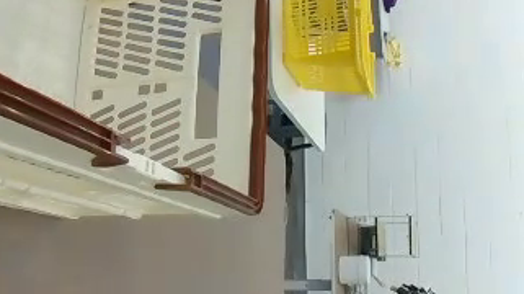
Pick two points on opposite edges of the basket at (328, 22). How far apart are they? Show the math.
Actual span ~ 21.1 cm
Edges: (284, 38), (369, 38)
Span in pixels = 369 - 284 = 85 px
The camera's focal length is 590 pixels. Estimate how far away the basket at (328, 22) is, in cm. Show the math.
Depth = focal length * actual span / span in pixels = 590 * 21.1 / 85 = 146.5 cm
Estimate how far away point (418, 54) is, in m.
4.553
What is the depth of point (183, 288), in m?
0.819
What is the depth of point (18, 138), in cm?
24.6
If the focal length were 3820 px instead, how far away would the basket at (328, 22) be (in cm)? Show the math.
Depth = focal length * actual span / span in pixels = 3820 * 21.1 / 85 = 948.3 cm
